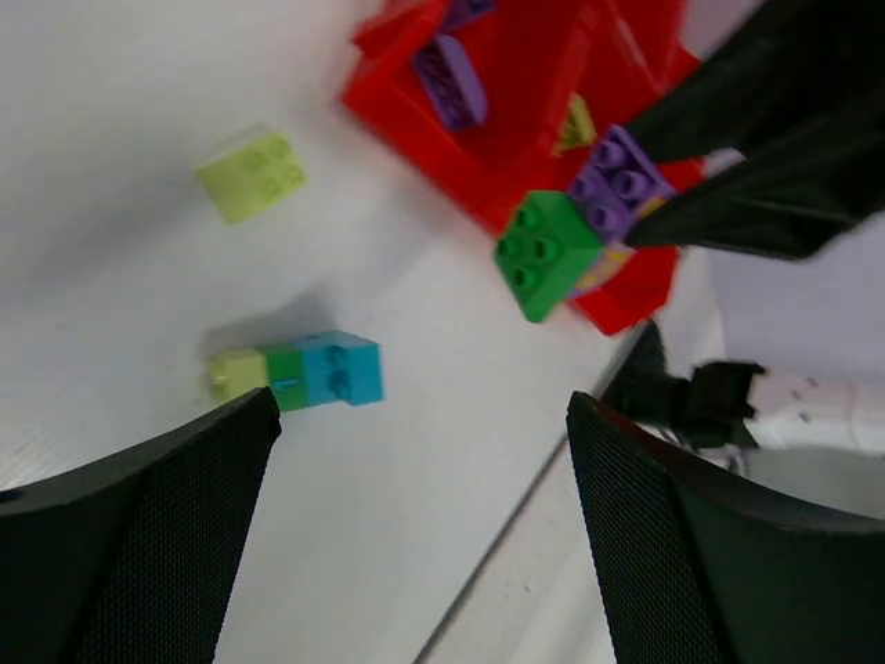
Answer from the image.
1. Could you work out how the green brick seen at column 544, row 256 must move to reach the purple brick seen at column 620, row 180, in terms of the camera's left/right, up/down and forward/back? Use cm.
Right by 2.5 cm, then up by 2.5 cm, then back by 0.8 cm
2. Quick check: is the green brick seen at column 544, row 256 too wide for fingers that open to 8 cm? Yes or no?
No
